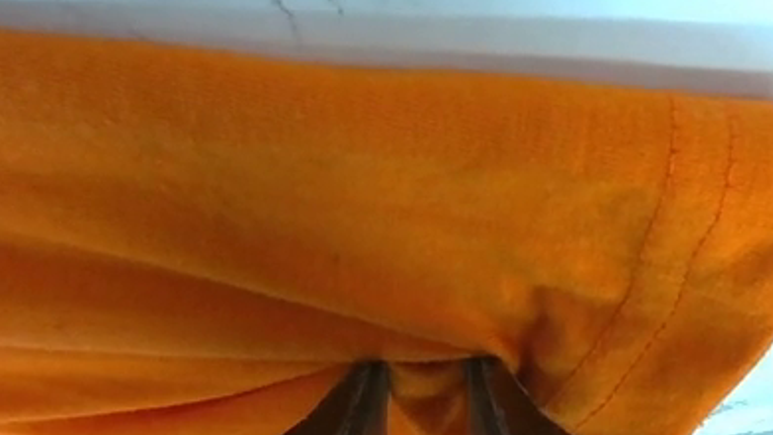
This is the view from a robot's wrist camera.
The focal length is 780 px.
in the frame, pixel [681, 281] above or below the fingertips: above
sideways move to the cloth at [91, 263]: 2.1 in left
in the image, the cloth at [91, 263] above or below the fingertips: above
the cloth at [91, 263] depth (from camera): 4.8 in
